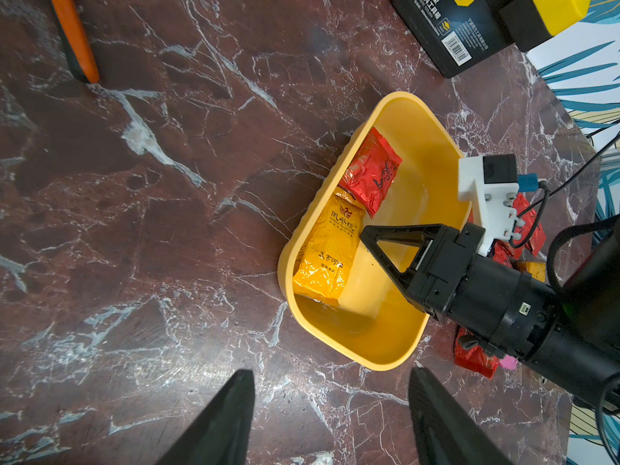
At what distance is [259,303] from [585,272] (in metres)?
0.244

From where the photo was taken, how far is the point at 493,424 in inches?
16.17

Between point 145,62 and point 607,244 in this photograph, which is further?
point 145,62

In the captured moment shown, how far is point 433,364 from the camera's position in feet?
1.165

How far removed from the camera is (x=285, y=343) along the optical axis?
27.0cm

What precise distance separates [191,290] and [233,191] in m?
0.091

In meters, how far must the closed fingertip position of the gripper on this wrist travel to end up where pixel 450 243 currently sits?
0.133

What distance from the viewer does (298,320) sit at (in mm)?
206

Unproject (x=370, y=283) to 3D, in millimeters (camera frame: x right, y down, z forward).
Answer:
(74, 57, 309)

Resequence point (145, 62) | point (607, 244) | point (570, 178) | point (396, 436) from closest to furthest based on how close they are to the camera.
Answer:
point (607, 244) → point (145, 62) → point (396, 436) → point (570, 178)

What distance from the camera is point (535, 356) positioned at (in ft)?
0.529

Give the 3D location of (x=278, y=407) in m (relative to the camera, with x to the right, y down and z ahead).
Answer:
(-0.031, 0.165, 0.265)

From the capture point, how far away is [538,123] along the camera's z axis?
0.488m

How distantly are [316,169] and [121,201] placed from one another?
6.90 inches

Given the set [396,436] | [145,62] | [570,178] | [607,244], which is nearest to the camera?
[607,244]

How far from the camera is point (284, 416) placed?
268 mm

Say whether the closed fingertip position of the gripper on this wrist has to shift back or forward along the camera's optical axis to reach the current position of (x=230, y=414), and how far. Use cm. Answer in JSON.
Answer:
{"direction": "back", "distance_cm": 2.0}

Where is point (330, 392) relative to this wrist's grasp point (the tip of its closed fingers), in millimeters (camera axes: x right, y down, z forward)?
(16, 117, 195)

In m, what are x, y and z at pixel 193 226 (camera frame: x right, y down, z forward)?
(-0.101, -0.005, 0.238)

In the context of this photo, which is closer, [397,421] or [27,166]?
[27,166]

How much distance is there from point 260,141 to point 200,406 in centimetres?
23.4

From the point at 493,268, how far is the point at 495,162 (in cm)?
9.2

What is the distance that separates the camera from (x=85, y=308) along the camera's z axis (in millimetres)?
208

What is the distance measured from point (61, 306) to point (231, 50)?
0.242 meters

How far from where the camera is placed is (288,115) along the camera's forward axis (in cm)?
27.5

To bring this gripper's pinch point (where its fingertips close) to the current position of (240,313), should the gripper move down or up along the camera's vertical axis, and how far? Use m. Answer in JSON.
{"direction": "down", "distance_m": 0.021}

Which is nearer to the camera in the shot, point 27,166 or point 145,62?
point 27,166
